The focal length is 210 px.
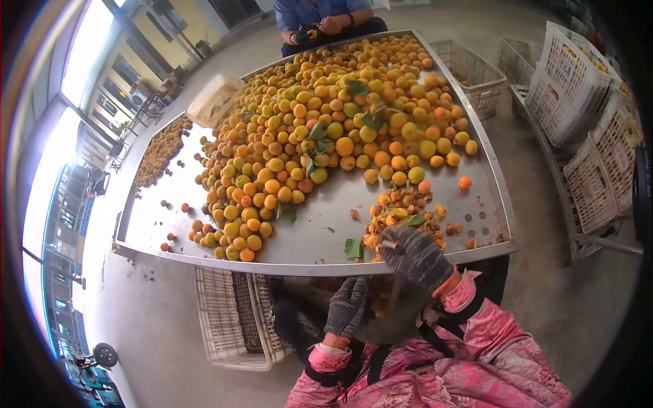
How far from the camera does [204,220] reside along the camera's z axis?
67.3cm

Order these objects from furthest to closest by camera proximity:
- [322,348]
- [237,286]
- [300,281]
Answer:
[237,286], [300,281], [322,348]

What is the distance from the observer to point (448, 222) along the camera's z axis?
0.417 metres

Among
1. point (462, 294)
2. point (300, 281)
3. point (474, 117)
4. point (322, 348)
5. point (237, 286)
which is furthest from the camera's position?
point (237, 286)

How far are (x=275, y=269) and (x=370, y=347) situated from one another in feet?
1.040

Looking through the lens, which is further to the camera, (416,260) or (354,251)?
(354,251)

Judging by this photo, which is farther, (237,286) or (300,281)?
(237,286)

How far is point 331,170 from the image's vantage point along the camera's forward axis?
58.7cm

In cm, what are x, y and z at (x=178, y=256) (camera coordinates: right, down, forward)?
(-54.9, 22.7, 58.3)

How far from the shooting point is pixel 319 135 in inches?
21.02

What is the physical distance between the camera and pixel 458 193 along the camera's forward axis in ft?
1.474

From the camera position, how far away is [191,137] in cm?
102.4

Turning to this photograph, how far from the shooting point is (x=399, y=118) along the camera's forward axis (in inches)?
19.30

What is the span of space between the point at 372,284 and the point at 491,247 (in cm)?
45.1

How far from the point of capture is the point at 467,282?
9.74 inches

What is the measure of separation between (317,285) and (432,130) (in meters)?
0.705

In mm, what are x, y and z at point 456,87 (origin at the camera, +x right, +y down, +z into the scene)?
(392, -336, 506)

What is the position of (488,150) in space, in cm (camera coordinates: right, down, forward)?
(39.1, -10.9, 40.2)

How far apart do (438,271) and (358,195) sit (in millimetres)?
321

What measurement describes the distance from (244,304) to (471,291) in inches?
38.99

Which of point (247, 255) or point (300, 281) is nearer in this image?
point (247, 255)

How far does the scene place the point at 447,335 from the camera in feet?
1.155

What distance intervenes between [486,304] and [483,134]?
1.344ft
